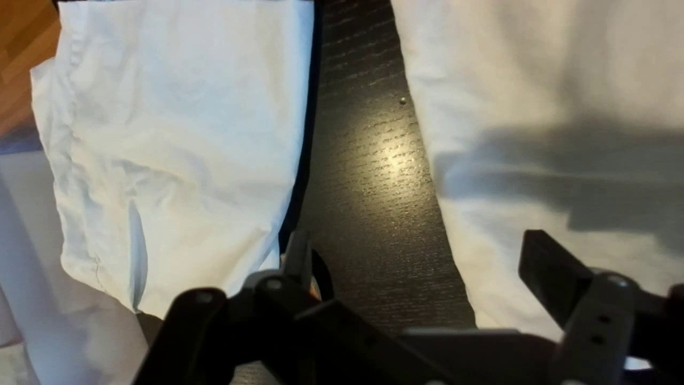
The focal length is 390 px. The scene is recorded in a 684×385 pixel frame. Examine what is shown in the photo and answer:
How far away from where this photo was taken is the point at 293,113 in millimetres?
258

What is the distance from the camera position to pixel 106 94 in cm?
31.6

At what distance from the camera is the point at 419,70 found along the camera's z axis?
8.51 inches

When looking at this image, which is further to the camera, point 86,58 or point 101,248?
point 101,248

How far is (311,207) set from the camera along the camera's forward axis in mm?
285

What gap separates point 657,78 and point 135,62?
32.6cm

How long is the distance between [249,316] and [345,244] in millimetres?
171

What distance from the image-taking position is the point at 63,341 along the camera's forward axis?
1469 millimetres

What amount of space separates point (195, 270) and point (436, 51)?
0.254 metres

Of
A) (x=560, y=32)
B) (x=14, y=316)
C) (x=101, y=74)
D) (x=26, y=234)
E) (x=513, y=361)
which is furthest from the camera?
(x=26, y=234)

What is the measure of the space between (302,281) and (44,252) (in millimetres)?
1896

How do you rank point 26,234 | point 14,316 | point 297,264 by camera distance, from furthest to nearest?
1. point 26,234
2. point 14,316
3. point 297,264

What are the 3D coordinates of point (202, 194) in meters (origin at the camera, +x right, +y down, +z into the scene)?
(-0.107, 0.000, 0.297)

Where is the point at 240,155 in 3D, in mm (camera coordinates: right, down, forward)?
(-73, -27, 276)

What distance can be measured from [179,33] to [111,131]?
4.07 inches

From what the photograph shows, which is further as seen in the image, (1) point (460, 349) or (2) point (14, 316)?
(2) point (14, 316)

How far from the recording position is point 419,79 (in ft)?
0.713

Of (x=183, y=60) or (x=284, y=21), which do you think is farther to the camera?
(x=183, y=60)

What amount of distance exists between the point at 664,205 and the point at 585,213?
3.0cm

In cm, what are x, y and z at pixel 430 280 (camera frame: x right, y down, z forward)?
(5.7, 5.7, 25.6)

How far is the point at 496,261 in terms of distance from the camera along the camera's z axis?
209 mm

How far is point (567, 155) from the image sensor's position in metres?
0.192

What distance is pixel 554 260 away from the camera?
134 mm
